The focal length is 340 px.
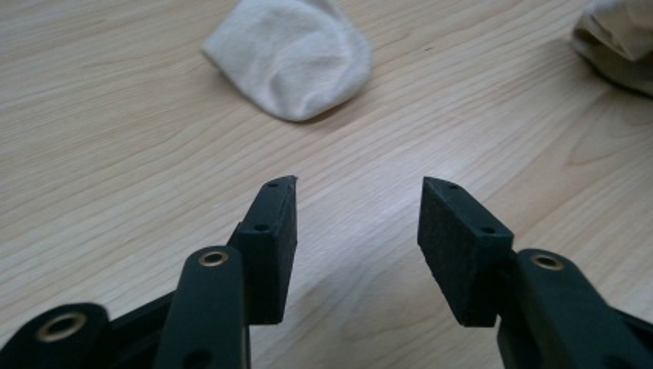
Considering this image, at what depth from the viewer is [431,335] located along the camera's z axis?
11.1 cm

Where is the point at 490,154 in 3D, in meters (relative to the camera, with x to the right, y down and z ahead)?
(0.078, -0.014, 0.158)

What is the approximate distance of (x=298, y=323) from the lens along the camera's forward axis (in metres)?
0.115

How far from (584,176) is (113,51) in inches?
11.18

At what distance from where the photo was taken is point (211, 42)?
180 mm

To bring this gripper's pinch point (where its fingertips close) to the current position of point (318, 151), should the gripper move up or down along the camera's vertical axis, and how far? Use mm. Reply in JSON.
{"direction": "up", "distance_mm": 24}

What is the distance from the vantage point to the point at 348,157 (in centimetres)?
15.9

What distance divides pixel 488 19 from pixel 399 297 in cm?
21.2

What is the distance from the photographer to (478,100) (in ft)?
0.594

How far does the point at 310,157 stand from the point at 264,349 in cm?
8.5

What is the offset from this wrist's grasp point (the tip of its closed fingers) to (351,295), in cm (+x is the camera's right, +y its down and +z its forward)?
(-0.1, 3.2, 0.6)

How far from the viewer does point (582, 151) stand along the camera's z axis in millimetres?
157

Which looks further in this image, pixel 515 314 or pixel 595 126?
pixel 595 126

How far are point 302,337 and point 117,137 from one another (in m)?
0.140

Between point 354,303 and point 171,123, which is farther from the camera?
point 171,123

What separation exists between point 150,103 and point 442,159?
0.162 m

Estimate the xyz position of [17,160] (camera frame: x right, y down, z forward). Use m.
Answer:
(-0.154, -0.012, 0.165)

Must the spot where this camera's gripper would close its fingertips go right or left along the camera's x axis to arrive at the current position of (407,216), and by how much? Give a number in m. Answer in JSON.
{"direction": "right", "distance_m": 0.024}

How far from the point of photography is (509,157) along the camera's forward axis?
0.156 m

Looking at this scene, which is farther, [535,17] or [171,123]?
[535,17]

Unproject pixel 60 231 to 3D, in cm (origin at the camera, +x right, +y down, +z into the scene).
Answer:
(-11.2, 2.0, 14.0)

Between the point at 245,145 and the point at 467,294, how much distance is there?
125 millimetres

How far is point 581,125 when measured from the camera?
0.549ft

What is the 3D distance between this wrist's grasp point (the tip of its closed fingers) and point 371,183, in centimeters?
3.8

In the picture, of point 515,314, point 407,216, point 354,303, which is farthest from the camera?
point 407,216

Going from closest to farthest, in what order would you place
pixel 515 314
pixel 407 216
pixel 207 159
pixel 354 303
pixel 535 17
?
1. pixel 515 314
2. pixel 354 303
3. pixel 407 216
4. pixel 207 159
5. pixel 535 17

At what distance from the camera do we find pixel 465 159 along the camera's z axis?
15.7 cm
